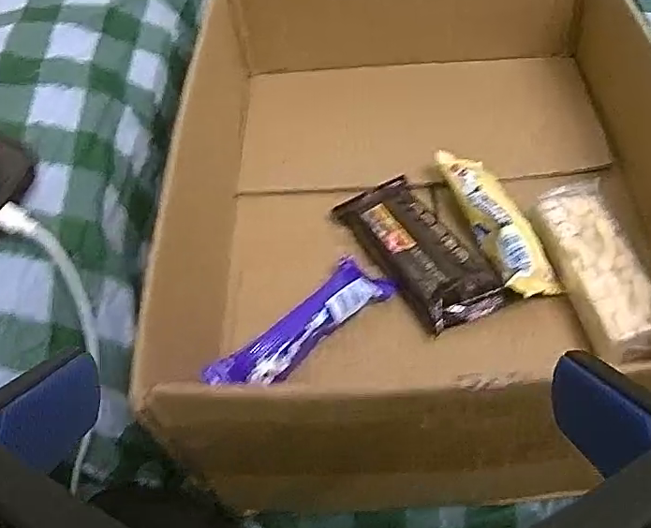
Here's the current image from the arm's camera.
Depth-wise, of the spot at pixel (232, 142) and the purple wrapper at (293, 337), the nearer is the purple wrapper at (293, 337).
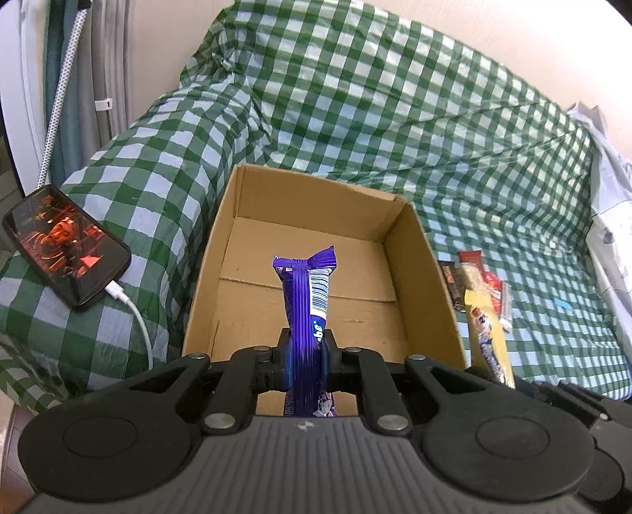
Depth-wise, of the purple snack pack at (306, 301) and the empty cardboard box at (431, 285), the nearer is the purple snack pack.
